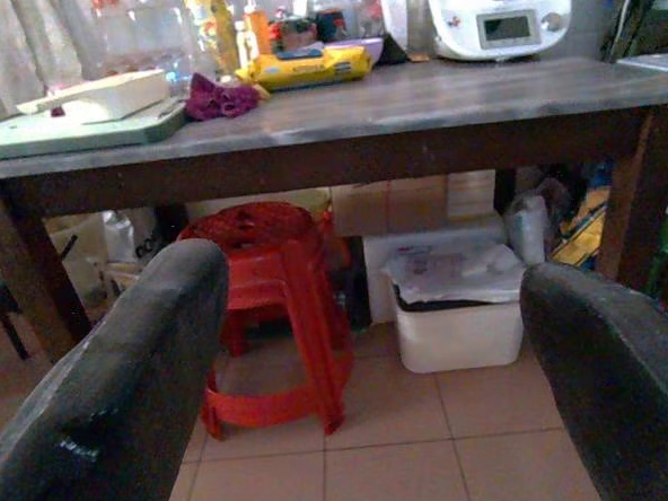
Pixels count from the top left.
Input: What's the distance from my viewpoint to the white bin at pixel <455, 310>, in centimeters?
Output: around 100.8 centimeters
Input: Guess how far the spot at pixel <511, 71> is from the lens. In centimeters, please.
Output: around 81.2 centimeters
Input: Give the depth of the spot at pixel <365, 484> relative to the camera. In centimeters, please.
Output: around 91.5 centimeters
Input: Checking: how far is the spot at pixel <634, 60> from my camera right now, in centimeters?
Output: around 81.2 centimeters
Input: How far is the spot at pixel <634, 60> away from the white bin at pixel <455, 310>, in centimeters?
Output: around 59.3 centimeters
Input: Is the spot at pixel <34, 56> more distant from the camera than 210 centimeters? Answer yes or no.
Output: no
